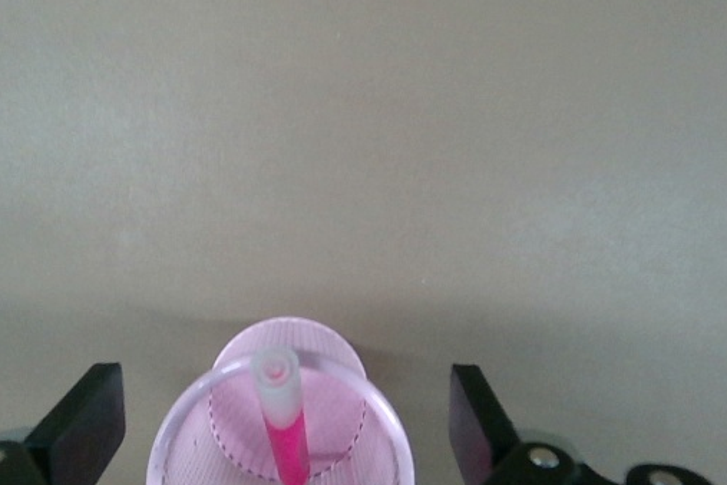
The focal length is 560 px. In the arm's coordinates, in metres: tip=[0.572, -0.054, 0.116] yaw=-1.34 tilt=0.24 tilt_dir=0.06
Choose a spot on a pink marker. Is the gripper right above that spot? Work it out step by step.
Pink marker: at (276, 366)
Where the gripper would land: (288, 392)
Error right in the image: about -0.004 m
Error up in the image: about 0.008 m
Image right, in the arm's axes = (cos(yaw), sin(yaw)) = (cos(-1.34), sin(-1.34)) = (0.229, -0.973)
Image up, in the arm's axes = (-sin(yaw), cos(yaw)) = (0.973, 0.229)
Move = error right * image right + error up * image up = -0.004 * (0.229, -0.973) + 0.008 * (0.973, 0.229) = (0.007, 0.006) m
New position = tip + move = (0.572, -0.054) + (0.007, 0.006) = (0.579, -0.048) m
Distance to move = sqrt(0.007^2 + 0.006^2) = 0.009 m
Lined up (within 0.02 m)? 0.009 < 0.02, so yes
